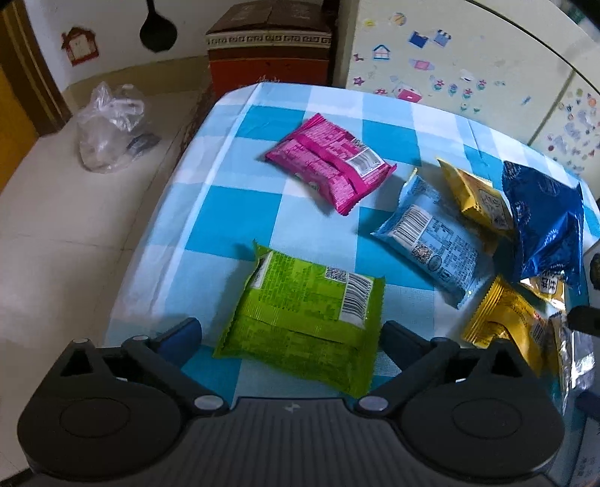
stickered cabinet (x, y) ... (450, 56)
can see the brown carton ... YES.
pixel of the blue checked tablecloth ... (225, 210)
pink pack visible ... YES.
